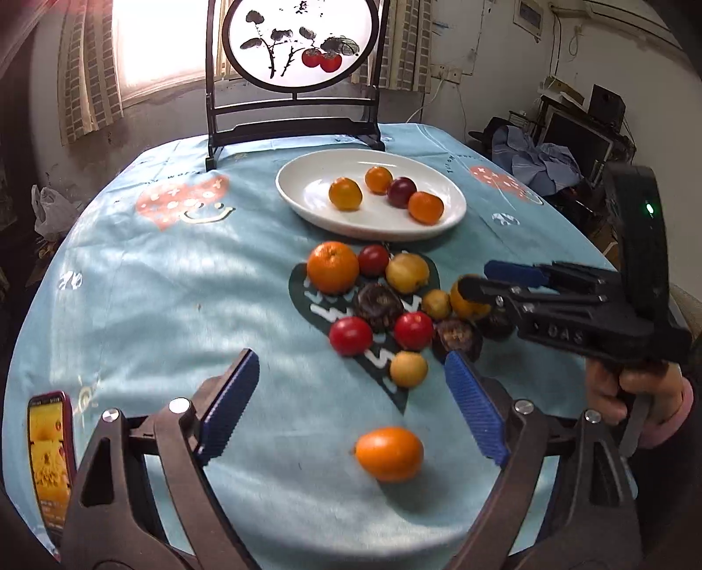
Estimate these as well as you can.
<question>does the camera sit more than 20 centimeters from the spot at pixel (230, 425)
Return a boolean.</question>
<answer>false</answer>
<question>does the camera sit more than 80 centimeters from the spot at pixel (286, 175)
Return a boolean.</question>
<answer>false</answer>
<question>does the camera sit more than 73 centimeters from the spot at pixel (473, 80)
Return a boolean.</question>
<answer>true</answer>
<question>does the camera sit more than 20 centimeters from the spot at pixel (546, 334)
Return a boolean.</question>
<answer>false</answer>
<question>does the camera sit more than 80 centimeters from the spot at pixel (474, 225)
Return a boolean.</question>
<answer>false</answer>
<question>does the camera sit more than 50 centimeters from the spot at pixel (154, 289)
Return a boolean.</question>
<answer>false</answer>
